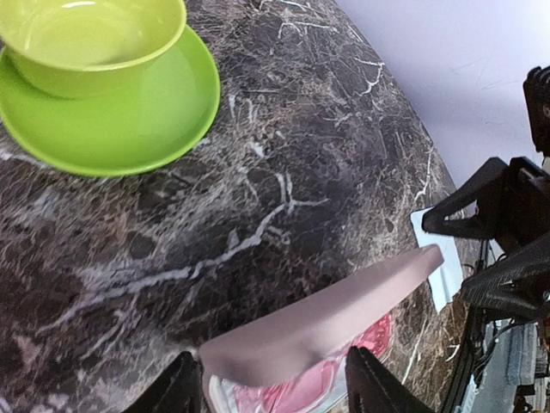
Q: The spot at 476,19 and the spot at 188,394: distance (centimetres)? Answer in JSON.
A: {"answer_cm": 63.6}
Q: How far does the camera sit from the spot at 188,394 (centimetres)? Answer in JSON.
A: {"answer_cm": 6.6}
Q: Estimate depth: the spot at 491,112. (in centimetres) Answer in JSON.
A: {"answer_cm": 43.8}
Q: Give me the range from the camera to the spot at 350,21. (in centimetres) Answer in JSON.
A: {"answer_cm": 44.5}
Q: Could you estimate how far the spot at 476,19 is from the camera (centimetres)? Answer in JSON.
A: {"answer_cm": 36.7}
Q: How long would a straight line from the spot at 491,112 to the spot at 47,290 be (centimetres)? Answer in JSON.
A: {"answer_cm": 67.0}
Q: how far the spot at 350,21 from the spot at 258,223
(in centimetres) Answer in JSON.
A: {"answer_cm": 44.9}
